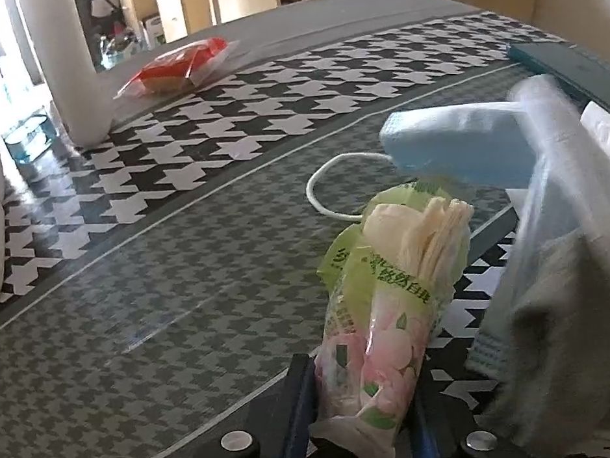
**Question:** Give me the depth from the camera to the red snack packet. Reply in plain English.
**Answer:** Relative to the camera, the red snack packet sits at a depth of 0.257 meters.

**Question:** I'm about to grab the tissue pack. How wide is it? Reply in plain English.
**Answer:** Width-wise, the tissue pack comes in at 0.030 meters.

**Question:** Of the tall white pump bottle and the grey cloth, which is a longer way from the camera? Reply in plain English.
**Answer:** Between the tall white pump bottle and the grey cloth, the more distant from the lens is the tall white pump bottle.

